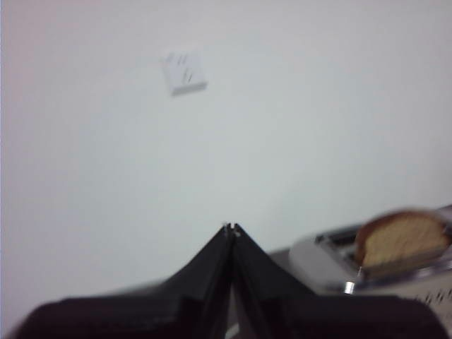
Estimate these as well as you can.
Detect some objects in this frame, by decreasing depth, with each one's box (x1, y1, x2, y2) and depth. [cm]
- white wall socket: [162, 52, 207, 95]; 74.0 cm
- silver toaster: [289, 225, 452, 338]; 39.2 cm
- bread slice: [355, 210, 452, 268]; 35.3 cm

